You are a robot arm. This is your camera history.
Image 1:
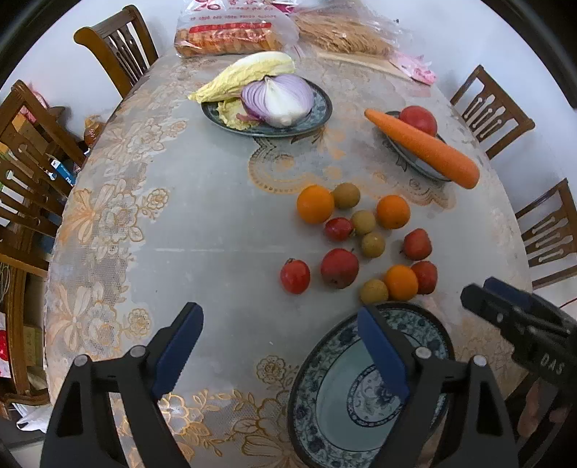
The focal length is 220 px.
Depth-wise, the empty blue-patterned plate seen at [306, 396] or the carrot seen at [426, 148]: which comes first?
The empty blue-patterned plate.

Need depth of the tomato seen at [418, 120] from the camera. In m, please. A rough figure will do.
0.25 m.

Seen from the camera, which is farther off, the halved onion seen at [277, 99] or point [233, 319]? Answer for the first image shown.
The halved onion seen at [277, 99].

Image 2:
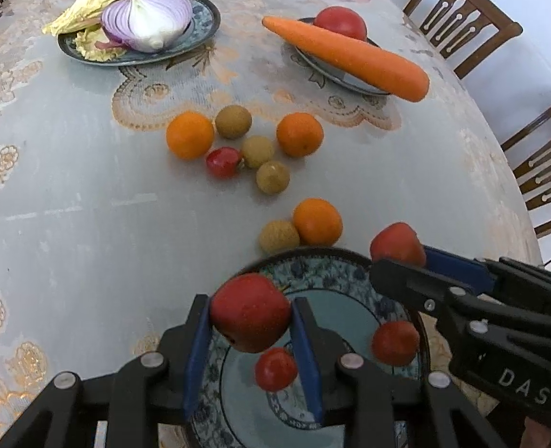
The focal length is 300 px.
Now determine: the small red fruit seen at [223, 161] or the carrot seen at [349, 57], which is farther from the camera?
The carrot.

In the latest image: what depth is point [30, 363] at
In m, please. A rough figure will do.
0.12 m.

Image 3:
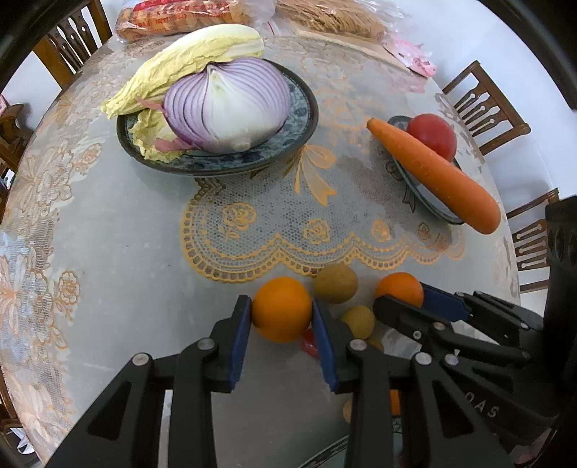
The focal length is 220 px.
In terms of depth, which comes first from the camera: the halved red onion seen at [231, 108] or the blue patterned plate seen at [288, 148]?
The halved red onion.

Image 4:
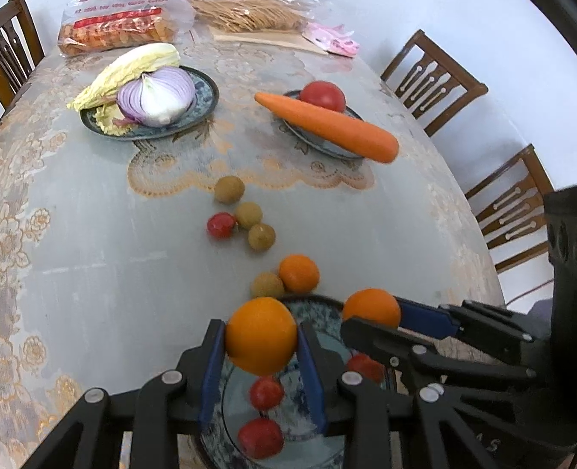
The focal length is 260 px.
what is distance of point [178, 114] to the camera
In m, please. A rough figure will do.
0.24 m.

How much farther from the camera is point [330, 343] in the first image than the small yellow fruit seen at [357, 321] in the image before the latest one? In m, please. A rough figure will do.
0.03 m.

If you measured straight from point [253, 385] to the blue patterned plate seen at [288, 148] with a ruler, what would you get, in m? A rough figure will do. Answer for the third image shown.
0.16 m.

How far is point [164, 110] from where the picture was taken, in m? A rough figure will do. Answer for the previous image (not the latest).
0.10 m.

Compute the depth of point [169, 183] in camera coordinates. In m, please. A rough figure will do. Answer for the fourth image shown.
0.23 m.

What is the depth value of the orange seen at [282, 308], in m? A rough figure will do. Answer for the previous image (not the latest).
0.11 m.

